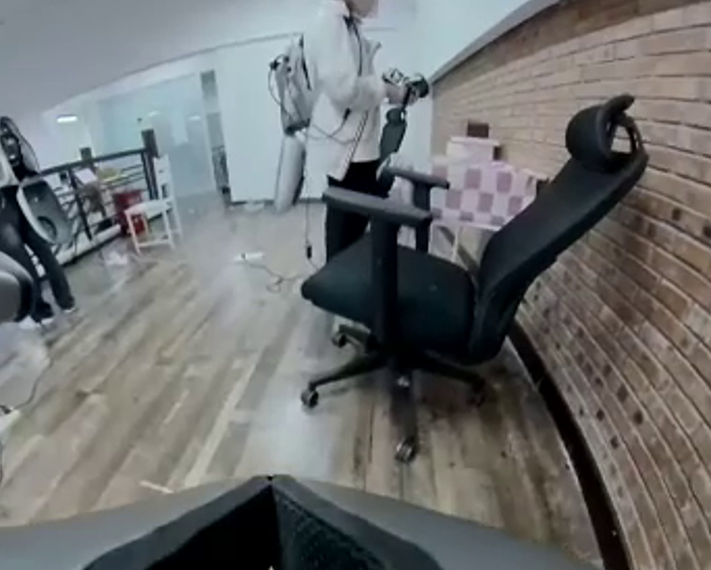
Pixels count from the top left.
Please report how much more distance separates the camera from pixel (x=138, y=338) than from pixel (x=341, y=481). No need to be exact. Spell it out. Two feet
What's the depth of pixel (x=510, y=127) in this frame? No need to be exact. Spell it out. Five feet
In this picture, how far from the camera is pixel (x=504, y=184)? No need to be exact. Spell it out. Four feet
Determine whether pixel (x=219, y=154) is positioned farther from the camera than pixel (x=292, y=315). Yes
Guess how far pixel (x=115, y=315) is from the lens. No need to be exact. Spell it out. Five feet
How long would a straight line from pixel (x=115, y=315) to pixel (x=292, y=315) be? No need to be exact. Spell it out. Four feet
